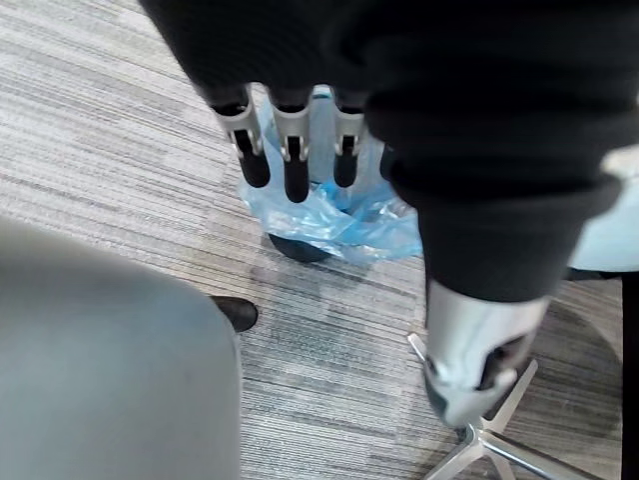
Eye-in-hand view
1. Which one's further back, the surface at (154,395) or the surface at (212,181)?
the surface at (212,181)
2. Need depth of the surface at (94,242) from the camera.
513 mm
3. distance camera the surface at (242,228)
589 mm
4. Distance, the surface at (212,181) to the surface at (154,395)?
549 mm
